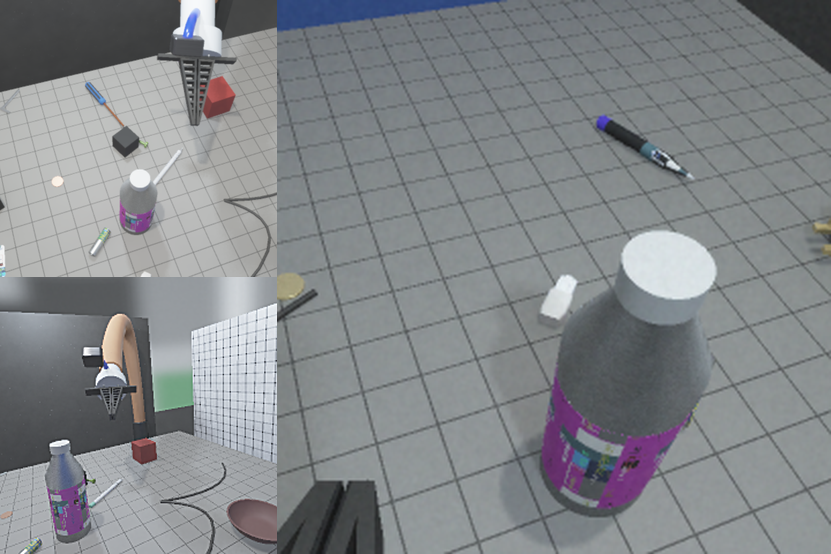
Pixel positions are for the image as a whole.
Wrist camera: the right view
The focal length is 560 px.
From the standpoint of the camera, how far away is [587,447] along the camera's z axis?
0.225m

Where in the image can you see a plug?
(559, 302)

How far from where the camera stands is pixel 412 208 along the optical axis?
42.7 centimetres

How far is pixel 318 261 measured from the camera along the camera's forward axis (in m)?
0.382

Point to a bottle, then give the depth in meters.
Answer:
(628, 376), 0.194 meters

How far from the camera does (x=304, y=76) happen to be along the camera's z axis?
1.762 ft

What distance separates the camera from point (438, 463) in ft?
0.951

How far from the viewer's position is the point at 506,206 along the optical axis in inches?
17.24

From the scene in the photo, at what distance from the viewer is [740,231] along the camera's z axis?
0.442 meters
